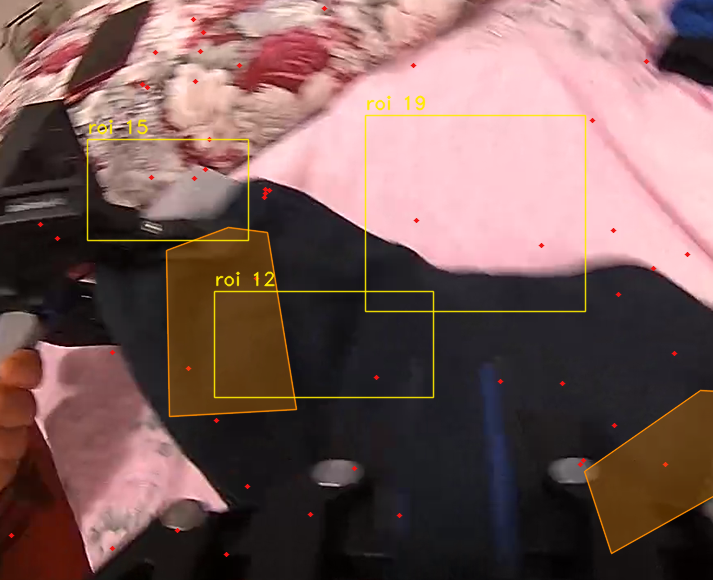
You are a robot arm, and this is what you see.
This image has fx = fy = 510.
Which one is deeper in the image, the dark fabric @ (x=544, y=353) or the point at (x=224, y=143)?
The point at (x=224, y=143)
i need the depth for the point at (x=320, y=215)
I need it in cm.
25.8 cm
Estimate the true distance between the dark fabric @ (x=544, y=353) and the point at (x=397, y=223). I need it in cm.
15.0 cm
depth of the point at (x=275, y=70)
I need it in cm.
39.4 cm
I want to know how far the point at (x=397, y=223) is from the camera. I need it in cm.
30.9 cm
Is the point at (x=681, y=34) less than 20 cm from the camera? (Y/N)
N
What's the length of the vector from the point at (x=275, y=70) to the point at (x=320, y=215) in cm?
20.5 cm
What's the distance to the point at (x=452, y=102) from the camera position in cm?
37.4 cm
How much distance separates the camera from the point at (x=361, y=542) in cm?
7.6 cm
